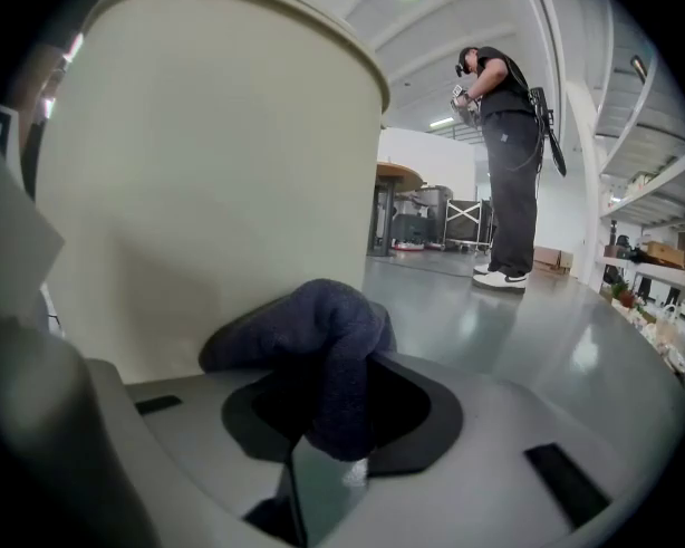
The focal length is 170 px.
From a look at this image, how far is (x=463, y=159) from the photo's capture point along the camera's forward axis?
7.616 ft

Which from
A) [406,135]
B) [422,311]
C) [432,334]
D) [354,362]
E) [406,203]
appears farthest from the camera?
[406,135]

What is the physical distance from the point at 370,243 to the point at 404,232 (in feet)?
1.539

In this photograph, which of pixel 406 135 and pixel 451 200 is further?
pixel 406 135

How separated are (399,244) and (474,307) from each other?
1626 millimetres

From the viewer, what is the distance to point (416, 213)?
1.981 m

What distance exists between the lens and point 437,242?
93.14 inches

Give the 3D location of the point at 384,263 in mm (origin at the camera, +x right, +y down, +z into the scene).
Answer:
(293, -70, 1153)

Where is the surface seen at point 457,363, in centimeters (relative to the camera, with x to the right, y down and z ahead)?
(22.9, 18.0, 27.6)

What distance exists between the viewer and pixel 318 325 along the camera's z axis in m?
0.096

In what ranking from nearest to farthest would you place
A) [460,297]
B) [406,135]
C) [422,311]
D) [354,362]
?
1. [354,362]
2. [422,311]
3. [460,297]
4. [406,135]

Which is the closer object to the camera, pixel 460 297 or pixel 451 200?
pixel 460 297

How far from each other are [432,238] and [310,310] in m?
2.783

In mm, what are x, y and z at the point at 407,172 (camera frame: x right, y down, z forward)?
(523, -805, 1159)

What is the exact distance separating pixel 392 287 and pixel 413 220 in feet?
5.333

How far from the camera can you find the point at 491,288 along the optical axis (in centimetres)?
70.7

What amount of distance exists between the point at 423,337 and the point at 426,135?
4.308 metres

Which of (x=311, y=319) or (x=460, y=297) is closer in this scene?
(x=311, y=319)

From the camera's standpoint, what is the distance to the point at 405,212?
1924 mm

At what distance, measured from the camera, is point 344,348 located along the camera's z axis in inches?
3.33

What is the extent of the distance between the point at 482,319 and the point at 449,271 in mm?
701

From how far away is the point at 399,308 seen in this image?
0.509 metres

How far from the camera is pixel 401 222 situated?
196.3 cm
